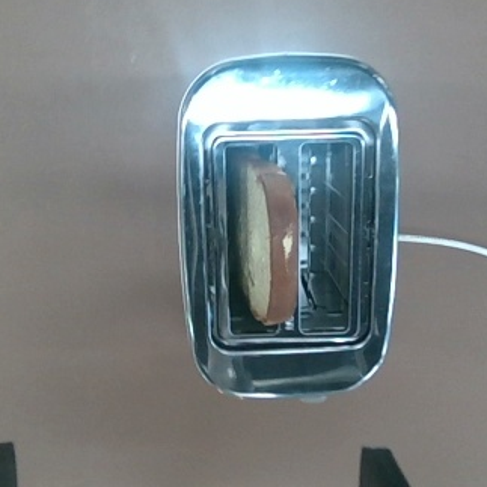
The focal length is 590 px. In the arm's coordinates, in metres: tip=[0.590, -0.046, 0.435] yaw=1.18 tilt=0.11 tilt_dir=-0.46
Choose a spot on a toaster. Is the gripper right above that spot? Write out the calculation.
Toaster: pixel (291, 370)
Going straight down, the gripper lands at: (216, 249)
Error right in the image ≈ 0.055 m
Error up in the image ≈ -0.092 m
Image right, in the arm's axes = (cos(yaw), sin(yaw)) = (cos(1.18), sin(1.18)) = (0.381, 0.925)
Image up, in the arm's axes = (-sin(yaw), cos(yaw)) = (-0.925, 0.381)
Move = error right × image right + error up × image up = 0.055 × (0.381, 0.925) + (-0.092) × (-0.925, 0.381) = (0.106, 0.016) m
Goal = tip + move = (0.590, -0.046) + (0.106, 0.016) = (0.696, -0.030) m
Length of the move = √(0.106² + 0.016²) = 0.107 m
Lined up (within 0.02 m)? 0.107 ≥ 0.02, so no
